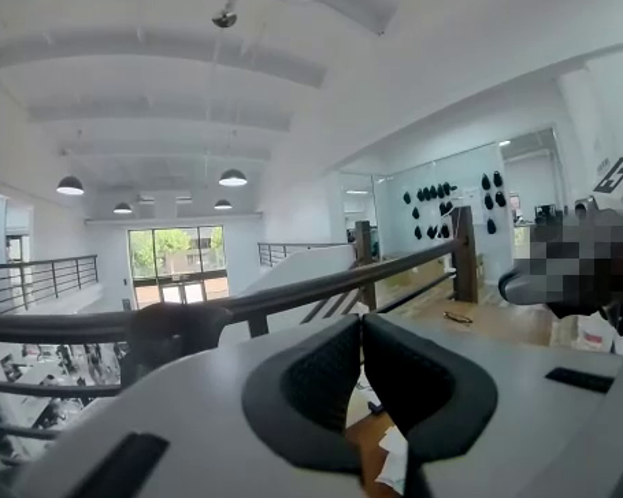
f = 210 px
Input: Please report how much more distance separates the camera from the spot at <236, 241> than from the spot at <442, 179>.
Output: 2.79 meters
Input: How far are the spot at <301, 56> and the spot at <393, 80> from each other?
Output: 1.59 meters
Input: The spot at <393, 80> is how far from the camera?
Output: 1.64 meters
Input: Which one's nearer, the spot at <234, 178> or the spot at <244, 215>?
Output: The spot at <234, 178>
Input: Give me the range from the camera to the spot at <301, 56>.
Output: 2.28 meters
